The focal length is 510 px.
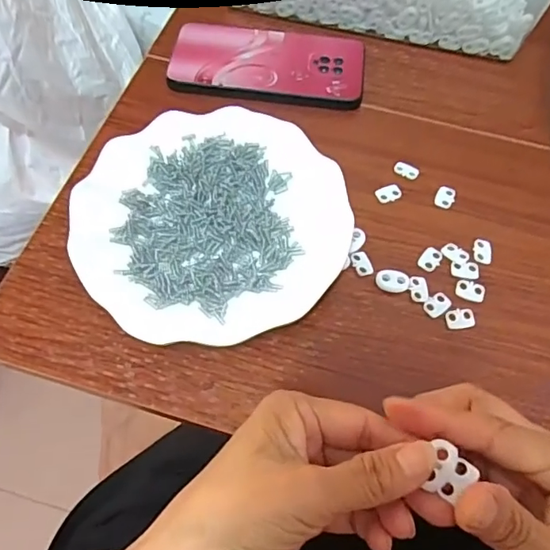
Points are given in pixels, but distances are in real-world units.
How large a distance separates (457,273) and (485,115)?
163mm

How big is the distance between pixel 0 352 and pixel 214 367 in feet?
0.438

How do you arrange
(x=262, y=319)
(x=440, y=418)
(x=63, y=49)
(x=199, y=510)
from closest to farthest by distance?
(x=199, y=510), (x=440, y=418), (x=262, y=319), (x=63, y=49)

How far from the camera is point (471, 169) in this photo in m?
0.401

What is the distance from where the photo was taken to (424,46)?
1.547ft

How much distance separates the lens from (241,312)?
1.068ft

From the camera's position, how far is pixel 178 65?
0.432 meters

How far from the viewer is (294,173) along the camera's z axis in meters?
0.379

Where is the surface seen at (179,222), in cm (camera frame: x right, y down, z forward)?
(-6.7, -3.7, 35.9)

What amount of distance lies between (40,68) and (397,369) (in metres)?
0.562

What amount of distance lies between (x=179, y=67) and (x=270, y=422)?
32.3 centimetres

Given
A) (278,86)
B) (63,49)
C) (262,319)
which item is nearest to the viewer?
(262,319)

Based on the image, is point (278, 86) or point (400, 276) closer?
point (400, 276)

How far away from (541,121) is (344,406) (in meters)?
0.325

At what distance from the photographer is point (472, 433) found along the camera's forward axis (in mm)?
225

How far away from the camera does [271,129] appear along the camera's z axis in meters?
0.388

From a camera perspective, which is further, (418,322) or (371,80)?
(371,80)

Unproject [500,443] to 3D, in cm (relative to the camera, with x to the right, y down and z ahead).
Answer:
(9.9, 7.4, 22.4)

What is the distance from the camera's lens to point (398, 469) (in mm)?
216

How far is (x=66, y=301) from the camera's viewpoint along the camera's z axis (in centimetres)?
33.7

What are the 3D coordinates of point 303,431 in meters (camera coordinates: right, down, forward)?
(0.013, 0.071, 0.232)

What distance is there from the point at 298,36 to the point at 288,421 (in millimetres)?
357

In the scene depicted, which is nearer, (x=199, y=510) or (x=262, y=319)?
(x=199, y=510)
